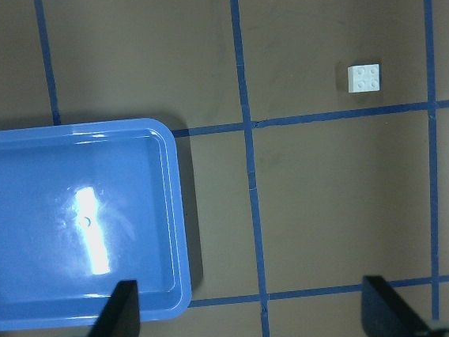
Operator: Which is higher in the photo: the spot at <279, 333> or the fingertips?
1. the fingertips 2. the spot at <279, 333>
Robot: 1
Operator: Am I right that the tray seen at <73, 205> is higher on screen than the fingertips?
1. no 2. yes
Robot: 2
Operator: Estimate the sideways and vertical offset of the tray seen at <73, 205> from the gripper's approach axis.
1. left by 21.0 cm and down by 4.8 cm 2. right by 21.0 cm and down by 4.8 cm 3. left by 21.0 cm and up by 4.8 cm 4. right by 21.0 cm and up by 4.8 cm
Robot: 1
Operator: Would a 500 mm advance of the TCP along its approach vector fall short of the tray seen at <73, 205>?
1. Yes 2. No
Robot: 2
